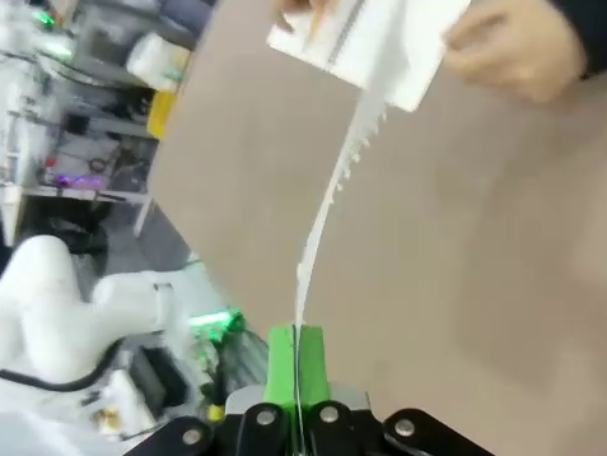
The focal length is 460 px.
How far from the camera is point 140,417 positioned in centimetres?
102.4

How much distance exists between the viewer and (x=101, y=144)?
8.740ft

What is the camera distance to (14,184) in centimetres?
201.8

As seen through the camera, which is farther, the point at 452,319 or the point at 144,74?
the point at 144,74

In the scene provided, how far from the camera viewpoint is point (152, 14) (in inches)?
84.72

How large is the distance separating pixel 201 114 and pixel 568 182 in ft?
1.885

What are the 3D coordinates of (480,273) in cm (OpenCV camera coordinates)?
(16.3, 4.1, 40.6)

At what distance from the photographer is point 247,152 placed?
65.1cm

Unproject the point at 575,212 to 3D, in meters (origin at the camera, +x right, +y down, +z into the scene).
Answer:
(0.229, -0.016, 0.345)

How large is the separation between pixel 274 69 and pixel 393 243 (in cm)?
31.1

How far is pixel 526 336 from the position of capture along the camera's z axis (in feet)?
1.214

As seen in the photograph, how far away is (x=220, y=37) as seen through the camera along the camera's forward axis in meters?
0.723

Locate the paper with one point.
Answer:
(335,181)

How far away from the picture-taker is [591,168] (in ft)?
1.103

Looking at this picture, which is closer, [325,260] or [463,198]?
[463,198]

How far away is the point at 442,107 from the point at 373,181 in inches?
4.33

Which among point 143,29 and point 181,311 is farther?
point 143,29

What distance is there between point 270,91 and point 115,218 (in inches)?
100.52
